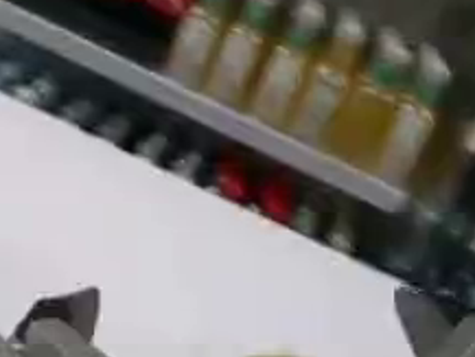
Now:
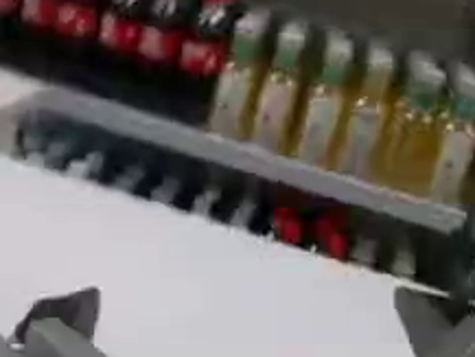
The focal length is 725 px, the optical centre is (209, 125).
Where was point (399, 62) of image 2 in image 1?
[368, 35]
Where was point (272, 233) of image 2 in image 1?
[216, 188]
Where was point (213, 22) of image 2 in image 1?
out of view
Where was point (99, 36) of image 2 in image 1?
out of view
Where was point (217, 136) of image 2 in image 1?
[173, 82]
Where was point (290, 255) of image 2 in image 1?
[224, 209]
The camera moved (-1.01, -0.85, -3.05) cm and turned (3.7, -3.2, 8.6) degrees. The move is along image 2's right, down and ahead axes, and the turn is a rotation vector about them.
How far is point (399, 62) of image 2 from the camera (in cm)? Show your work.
In image 1: (368, 35)
Lens distortion: small
Without the rotation = (368, 35) rotated by (-3.7, 3.2, -8.6) degrees = (398, 55)
Parallax in y = 55 − 62 = -7 px, too small to triangulate
Depth by eye ≈ 121.3 cm
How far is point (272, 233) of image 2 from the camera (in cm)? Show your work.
In image 1: (216, 188)
Lens distortion: small
Without the rotation = (216, 188) rotated by (-3.7, 3.2, -8.6) degrees = (270, 231)
Parallax in x = 270 − 272 = -2 px, too small to triangulate
Depth by eye ≈ 123.7 cm
